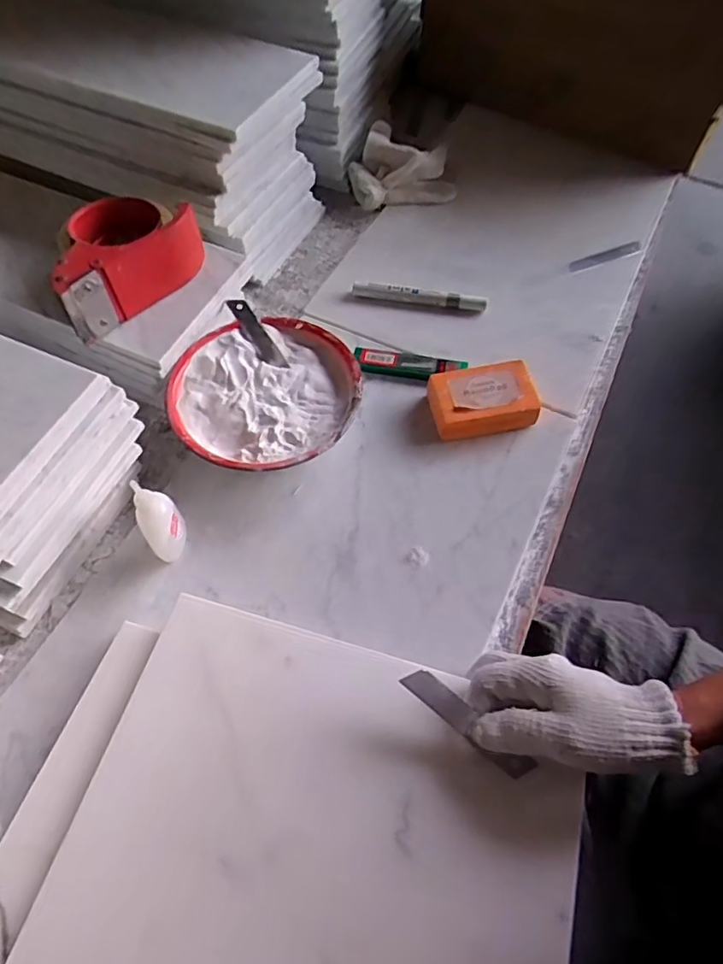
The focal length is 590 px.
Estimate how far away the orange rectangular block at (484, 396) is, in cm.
54.4
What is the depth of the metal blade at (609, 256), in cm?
68.1
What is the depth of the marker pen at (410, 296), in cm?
63.3
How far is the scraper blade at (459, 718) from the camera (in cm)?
38.0
